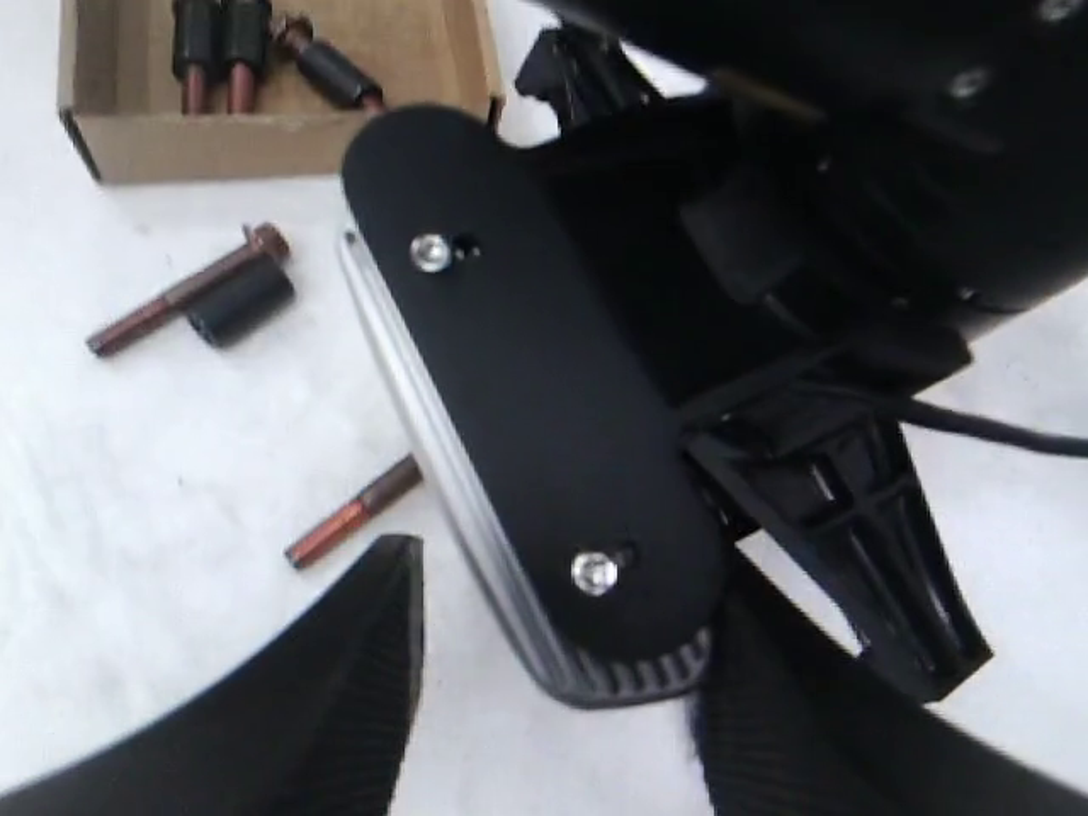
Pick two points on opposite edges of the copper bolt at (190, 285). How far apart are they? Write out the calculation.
Real size ≈ 7.2 cm
Edges: (87, 343), (281, 235)
Size in pixels = √((281 - 87)² + (343 - 235)²) = 222 px
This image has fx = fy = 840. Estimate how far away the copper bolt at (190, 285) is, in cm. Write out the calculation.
Distance from the camera = focal length · real size / size in pixels = 840 · 7.2 / 222 = 27.2 cm
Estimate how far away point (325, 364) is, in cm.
29.4
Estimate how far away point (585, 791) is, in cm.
24.2
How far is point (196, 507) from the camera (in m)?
0.263
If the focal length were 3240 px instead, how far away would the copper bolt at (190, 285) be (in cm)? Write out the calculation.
Distance from the camera = focal length · real size / size in pixels = 3240 · 7.2 / 222 = 105.1 cm
